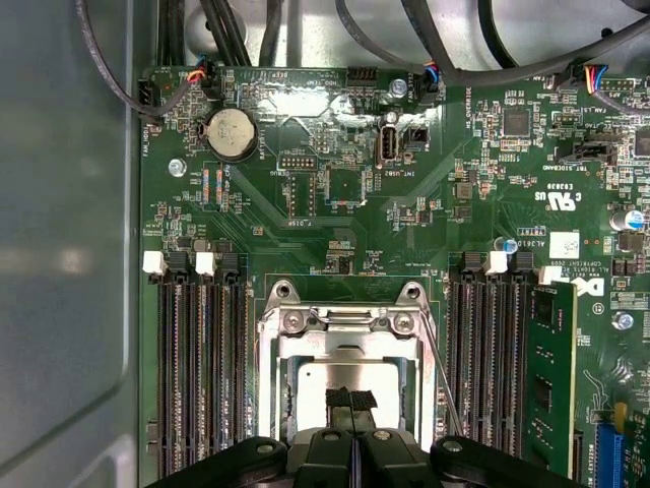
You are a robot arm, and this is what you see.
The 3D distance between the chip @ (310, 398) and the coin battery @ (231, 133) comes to 114 millimeters.
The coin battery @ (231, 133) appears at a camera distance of 166 millimeters.
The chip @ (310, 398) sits 165 millimeters from the camera.
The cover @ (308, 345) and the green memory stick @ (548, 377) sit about 95 millimeters from each other.
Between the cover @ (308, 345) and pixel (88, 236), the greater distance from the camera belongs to the cover @ (308, 345).
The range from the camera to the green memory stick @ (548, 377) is 154 millimeters.
